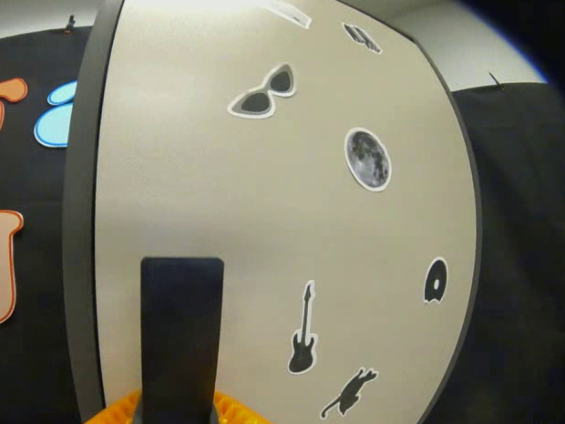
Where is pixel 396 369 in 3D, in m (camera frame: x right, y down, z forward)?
(0.115, 0.144, 0.218)

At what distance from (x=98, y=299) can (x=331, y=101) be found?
0.19 metres

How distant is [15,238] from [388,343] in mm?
583

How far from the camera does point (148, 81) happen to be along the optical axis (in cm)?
12.7

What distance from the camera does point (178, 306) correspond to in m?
0.10

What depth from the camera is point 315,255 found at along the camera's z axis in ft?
0.55

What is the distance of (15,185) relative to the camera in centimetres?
39.2

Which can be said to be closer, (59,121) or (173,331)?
(173,331)

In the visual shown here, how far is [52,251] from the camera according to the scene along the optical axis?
401 millimetres

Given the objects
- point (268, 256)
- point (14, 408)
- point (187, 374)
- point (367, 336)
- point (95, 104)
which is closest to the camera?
point (187, 374)

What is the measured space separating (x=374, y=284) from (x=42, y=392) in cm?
63.2

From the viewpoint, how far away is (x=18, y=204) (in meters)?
0.39

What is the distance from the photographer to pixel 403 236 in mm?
210

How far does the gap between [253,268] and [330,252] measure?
0.05 m

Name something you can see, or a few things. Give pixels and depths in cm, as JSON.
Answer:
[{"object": "tall black handle", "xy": [183, 331], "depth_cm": 9.7}, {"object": "shoe cabinet door", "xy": [278, 231], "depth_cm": 15.6}]

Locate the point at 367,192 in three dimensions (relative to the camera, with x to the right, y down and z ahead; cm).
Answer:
(5.6, -1.6, 19.1)

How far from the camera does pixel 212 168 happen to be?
5.50 inches

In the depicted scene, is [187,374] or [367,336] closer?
[187,374]
